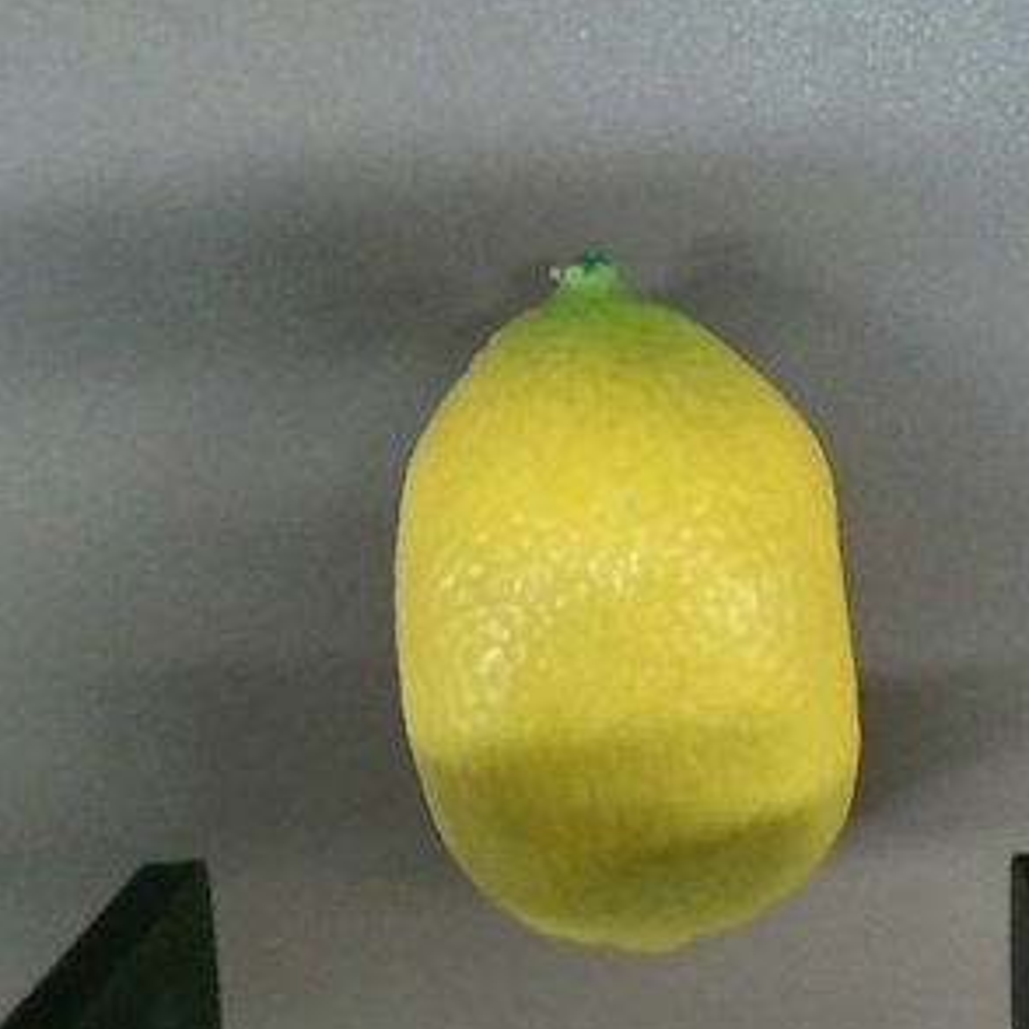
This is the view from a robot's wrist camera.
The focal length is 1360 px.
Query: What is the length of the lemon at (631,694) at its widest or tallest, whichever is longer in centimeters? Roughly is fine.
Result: around 9 centimeters
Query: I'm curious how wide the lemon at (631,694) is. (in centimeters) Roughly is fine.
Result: around 5 centimeters
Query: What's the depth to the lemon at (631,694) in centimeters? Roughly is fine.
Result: around 15 centimeters
